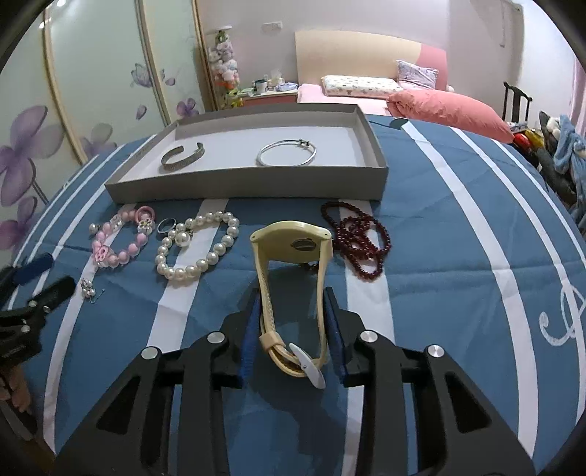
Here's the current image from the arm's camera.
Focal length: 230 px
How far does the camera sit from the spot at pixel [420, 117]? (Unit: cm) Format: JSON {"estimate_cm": 85}
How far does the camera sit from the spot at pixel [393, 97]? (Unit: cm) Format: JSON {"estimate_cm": 111}
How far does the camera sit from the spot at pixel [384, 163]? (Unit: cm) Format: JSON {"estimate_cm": 18}
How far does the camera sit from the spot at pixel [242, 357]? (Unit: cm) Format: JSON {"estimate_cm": 7}
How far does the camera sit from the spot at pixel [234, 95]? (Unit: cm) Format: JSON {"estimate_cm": 173}
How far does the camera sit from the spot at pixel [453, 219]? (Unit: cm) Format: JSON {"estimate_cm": 17}
